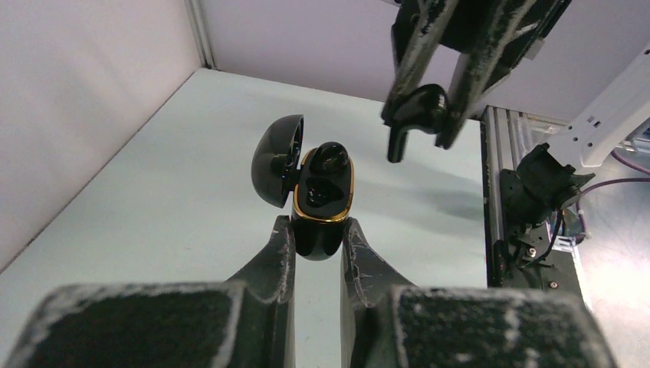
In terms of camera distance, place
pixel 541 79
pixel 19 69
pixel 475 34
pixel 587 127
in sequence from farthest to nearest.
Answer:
pixel 541 79 > pixel 19 69 > pixel 587 127 > pixel 475 34

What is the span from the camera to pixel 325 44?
77.3 cm

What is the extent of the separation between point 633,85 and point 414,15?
0.39 m

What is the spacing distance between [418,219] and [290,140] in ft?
1.61

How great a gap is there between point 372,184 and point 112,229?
452 millimetres

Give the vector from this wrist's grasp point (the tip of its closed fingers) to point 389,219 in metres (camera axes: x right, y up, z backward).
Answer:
(0.108, -0.042, -0.422)

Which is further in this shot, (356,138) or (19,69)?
(356,138)

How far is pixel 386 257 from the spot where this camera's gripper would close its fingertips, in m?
0.40

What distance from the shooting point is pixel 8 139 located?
18.27 inches

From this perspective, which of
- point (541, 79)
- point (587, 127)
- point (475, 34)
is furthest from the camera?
point (541, 79)

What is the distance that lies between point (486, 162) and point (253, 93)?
542 millimetres

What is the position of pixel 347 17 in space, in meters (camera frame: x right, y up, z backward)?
(0.044, 0.364, -0.715)

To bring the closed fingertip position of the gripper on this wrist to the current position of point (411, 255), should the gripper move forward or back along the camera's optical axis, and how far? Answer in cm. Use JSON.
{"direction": "forward", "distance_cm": 38.0}

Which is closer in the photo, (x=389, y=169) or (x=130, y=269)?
(x=130, y=269)

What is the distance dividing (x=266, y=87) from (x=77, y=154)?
413mm

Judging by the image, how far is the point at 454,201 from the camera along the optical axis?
0.60 meters

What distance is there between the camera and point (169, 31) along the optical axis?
0.73 metres

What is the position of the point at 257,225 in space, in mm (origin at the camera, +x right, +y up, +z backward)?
(-117, -69, -552)

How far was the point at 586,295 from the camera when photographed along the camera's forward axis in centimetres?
49.3

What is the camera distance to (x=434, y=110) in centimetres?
9.8

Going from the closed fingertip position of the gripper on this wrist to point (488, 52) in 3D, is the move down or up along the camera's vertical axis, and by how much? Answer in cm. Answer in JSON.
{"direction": "up", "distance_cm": 5.8}

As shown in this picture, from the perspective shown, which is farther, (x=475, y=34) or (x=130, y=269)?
(x=130, y=269)

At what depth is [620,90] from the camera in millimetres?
392

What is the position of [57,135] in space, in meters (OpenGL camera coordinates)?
(-0.437, 0.079, -0.529)

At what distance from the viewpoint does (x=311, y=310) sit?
0.07 meters

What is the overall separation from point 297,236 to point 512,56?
0.12 meters

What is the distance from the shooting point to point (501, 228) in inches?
22.09
